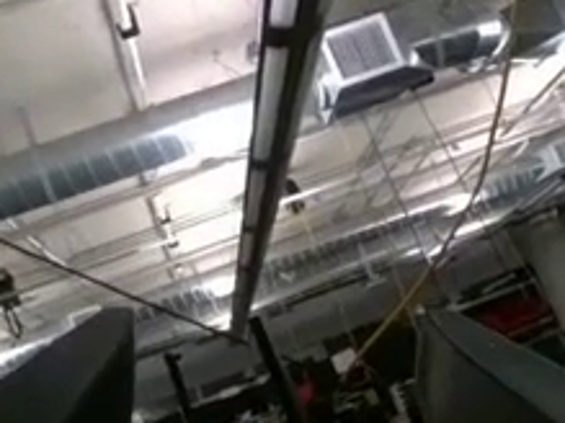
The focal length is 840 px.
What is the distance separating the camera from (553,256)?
580.2cm

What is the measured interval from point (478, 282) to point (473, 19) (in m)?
2.15

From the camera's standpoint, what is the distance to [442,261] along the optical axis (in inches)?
220.97

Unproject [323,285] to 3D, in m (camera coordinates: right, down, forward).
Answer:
(0.257, 0.478, 5.538)

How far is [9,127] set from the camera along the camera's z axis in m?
3.82

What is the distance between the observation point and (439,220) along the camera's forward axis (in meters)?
5.77

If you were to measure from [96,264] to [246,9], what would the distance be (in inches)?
86.35

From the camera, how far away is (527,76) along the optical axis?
5.55 meters

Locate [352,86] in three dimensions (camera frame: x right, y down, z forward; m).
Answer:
(0.317, -0.584, 3.966)

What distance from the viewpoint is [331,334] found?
5600 millimetres

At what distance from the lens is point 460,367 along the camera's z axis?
95mm

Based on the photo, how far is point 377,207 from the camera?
567.3cm

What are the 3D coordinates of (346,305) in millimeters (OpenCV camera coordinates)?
(415, 624, 5654)

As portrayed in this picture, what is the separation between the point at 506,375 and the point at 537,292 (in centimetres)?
593.2

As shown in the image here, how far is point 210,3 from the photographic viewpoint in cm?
356.5

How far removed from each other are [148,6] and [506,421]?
3.47 m
